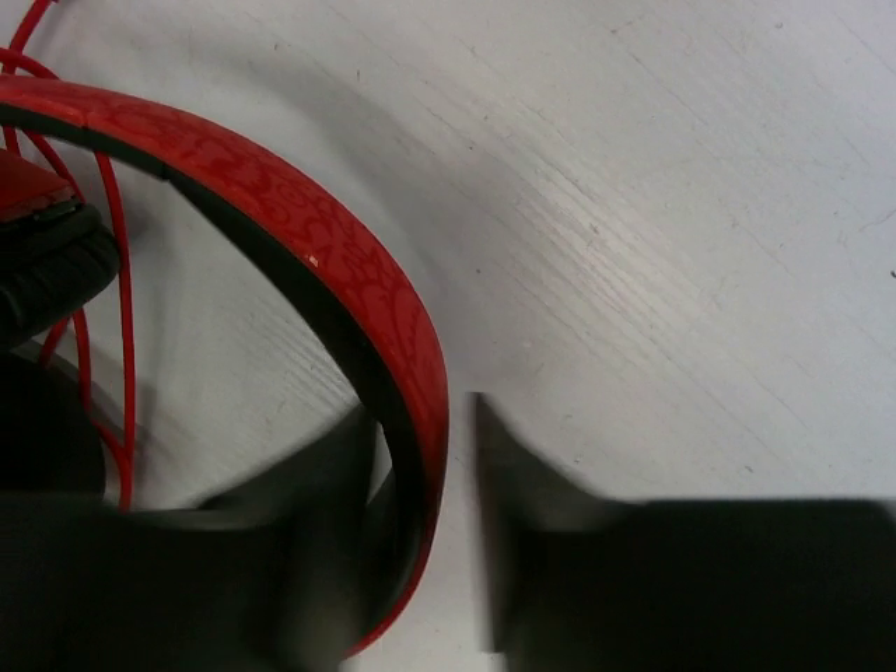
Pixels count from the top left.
Prompt: How far left or right of the fingertips is the black ear cushion at pixel <48, 287>?
Response: Left 3.7 inches.

Prompt: So is the headphones at pixel <318, 255> left of the fingers, or right of them?
Response: Left.

Prompt: How far must the jaws travel forward to reach the level of the black ear cushion at pixel <48, 287>?
Response: 0.6 inches.

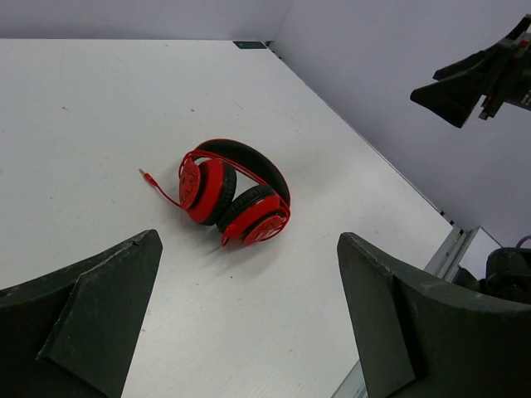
Prompt: How far left or right of the fingertips is the black headband at pixel <238, 152>?
Response: Left 1.2 inches.

Prompt: How far must the jaws travel forward to reach the level of the black headband at pixel <238, 152>?
Response: 12.3 inches.

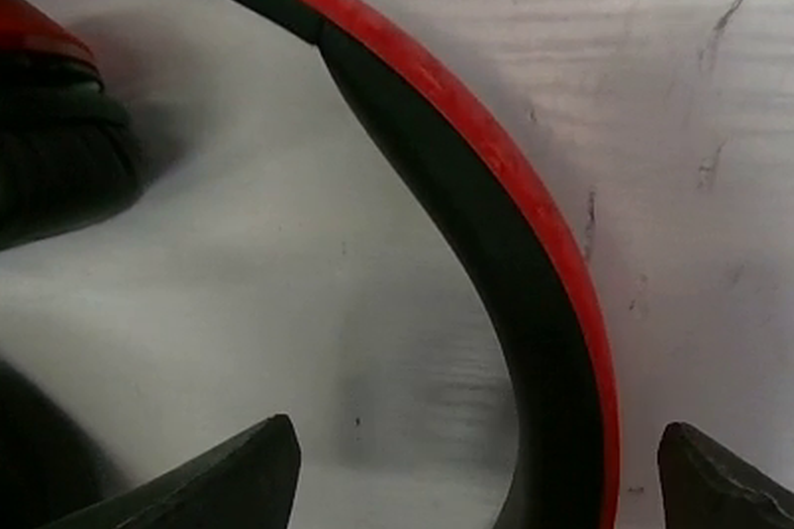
Prompt: How far left or right of the fingertips is the headphones at pixel <4, 145>?
Response: Left 2.6 inches.

Prompt: How far must the jaws travel forward to reach the level of the headphones at pixel <4, 145>?
Response: 0.4 inches.

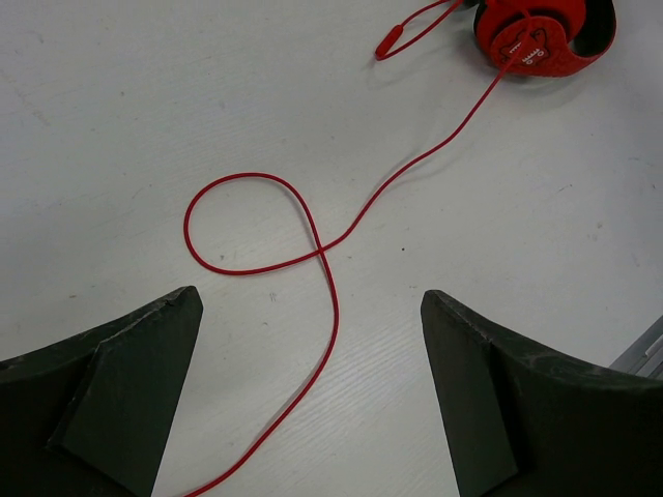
Prompt: How far left or right of the fingertips is the headphones at pixel <572, 31>?
Response: Right 8.6 inches.

Prompt: How far must the jaws travel forward to reach the level of the headphones at pixel <572, 31>?
Response: 11.3 inches.

